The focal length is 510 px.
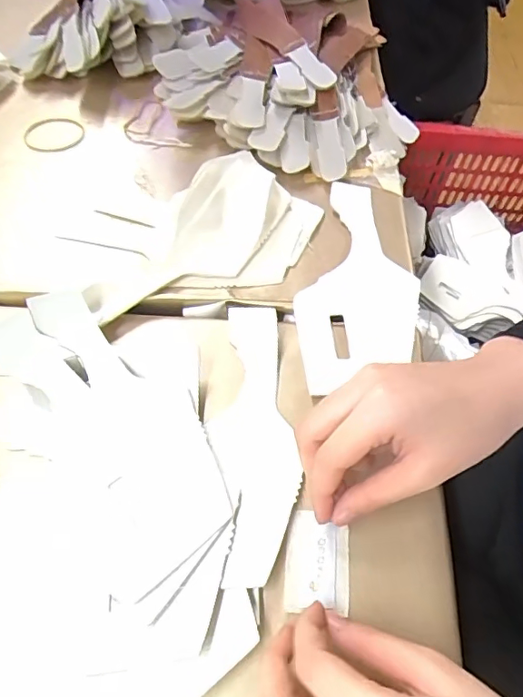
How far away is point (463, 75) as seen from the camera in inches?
35.83

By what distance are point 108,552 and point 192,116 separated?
1.158 ft

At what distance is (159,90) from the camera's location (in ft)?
1.539

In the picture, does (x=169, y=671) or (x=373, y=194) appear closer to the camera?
(x=169, y=671)

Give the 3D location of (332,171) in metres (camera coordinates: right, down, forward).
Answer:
(0.060, -0.148, 0.428)

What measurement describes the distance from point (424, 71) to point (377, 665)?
86.8 centimetres

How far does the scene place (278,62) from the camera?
1.467 ft

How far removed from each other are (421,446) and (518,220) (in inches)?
29.65

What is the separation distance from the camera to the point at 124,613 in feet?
0.838

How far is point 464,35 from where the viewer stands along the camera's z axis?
0.829 metres

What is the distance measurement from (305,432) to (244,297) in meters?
0.132

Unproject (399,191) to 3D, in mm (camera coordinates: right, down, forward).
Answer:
(119, -137, 442)

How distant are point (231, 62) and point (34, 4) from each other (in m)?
0.278

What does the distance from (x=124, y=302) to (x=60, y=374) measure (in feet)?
0.230

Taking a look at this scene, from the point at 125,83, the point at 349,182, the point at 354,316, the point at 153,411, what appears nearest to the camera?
the point at 153,411

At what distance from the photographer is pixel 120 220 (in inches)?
15.81

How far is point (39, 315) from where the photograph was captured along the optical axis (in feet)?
1.043

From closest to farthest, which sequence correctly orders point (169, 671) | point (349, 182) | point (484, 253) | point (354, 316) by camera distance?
point (169, 671), point (354, 316), point (349, 182), point (484, 253)

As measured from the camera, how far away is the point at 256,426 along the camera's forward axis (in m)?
0.326

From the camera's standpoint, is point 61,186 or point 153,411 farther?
point 61,186

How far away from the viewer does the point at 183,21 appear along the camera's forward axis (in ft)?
1.647

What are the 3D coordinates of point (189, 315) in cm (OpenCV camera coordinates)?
(-5.3, -2.4, 37.4)

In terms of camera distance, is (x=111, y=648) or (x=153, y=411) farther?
(x=153, y=411)
